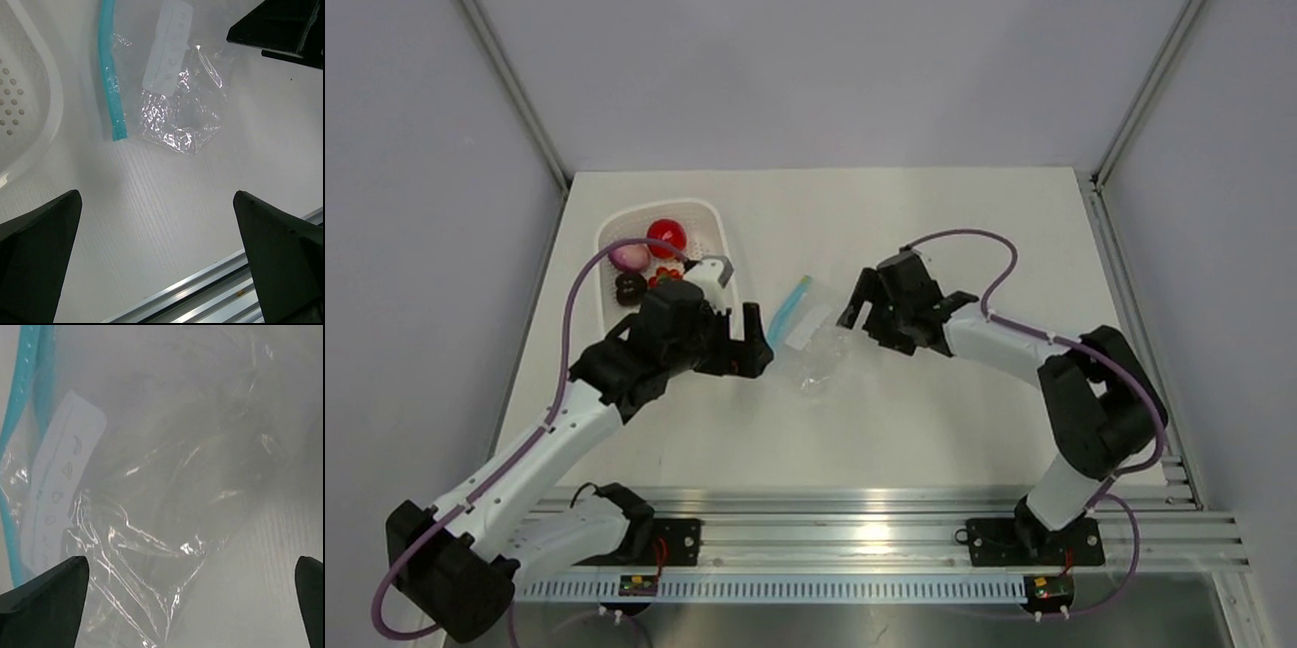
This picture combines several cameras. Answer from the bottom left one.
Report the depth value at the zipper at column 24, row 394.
Approximately 26.3 cm.
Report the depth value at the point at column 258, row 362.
Approximately 17.1 cm.
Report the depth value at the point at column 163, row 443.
Approximately 21.1 cm.
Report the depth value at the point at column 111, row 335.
Approximately 21.3 cm.
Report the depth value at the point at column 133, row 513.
Approximately 23.6 cm.
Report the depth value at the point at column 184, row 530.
Approximately 21.7 cm.
